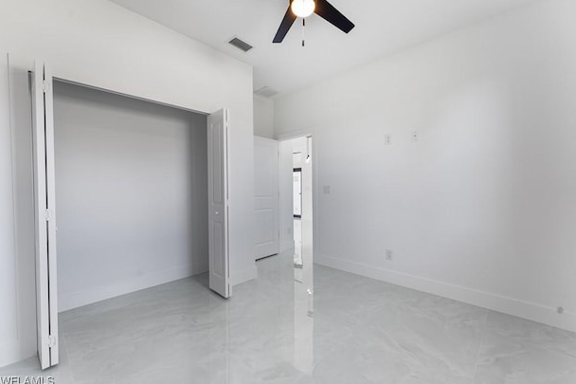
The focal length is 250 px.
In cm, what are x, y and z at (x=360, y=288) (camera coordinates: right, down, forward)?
(96, 127, 329)

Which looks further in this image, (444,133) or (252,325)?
(444,133)

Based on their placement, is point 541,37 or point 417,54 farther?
point 417,54

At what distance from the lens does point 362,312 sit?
105 inches

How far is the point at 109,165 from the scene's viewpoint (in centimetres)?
314

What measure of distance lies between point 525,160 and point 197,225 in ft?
13.8

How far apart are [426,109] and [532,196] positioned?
1.45m

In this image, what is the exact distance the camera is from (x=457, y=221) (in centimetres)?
292

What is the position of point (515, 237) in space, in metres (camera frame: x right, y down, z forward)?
(2.35, 0.47, 2.55)

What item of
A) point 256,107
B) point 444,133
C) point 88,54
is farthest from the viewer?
point 256,107

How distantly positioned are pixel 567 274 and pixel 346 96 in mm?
3275

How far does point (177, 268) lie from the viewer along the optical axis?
3733 mm

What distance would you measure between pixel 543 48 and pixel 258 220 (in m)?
4.21

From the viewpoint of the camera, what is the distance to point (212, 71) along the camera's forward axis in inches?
131

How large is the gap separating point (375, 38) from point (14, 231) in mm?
4036

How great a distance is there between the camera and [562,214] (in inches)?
91.4

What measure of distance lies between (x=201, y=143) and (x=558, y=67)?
4.30 meters

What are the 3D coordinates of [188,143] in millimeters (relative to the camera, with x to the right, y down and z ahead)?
(-1535, -746, 3879)

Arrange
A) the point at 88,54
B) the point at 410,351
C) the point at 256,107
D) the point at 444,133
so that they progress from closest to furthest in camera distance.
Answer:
the point at 410,351
the point at 88,54
the point at 444,133
the point at 256,107

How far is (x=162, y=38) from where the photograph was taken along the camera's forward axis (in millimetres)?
2849

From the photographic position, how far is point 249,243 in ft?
12.2

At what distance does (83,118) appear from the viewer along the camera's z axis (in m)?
2.95

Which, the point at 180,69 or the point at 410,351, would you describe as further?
the point at 180,69
